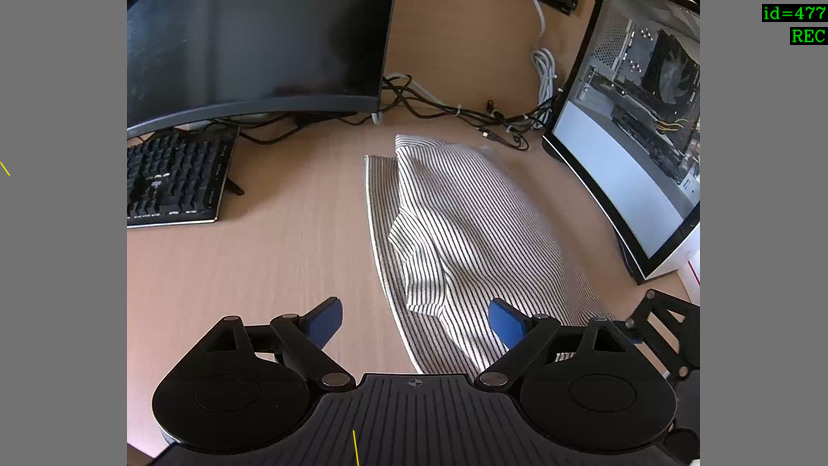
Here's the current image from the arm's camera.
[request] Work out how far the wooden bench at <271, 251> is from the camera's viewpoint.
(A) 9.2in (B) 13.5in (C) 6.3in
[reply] (A) 9.2in
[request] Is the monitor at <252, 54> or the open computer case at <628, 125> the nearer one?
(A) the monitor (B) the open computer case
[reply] (A) the monitor
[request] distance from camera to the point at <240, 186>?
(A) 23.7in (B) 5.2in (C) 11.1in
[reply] (C) 11.1in
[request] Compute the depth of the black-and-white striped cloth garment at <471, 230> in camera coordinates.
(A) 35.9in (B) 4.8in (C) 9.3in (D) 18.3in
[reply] (C) 9.3in
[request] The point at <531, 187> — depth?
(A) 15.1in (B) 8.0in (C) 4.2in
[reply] (A) 15.1in
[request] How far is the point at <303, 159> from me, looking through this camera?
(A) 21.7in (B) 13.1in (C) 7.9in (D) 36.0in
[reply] (B) 13.1in
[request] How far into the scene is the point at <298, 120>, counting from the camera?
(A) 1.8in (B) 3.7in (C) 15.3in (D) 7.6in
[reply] (C) 15.3in
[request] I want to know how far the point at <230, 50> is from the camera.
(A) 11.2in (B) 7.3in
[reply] (B) 7.3in
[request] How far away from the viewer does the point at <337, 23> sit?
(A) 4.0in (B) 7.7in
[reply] (B) 7.7in
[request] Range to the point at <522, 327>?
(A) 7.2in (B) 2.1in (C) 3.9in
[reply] (C) 3.9in
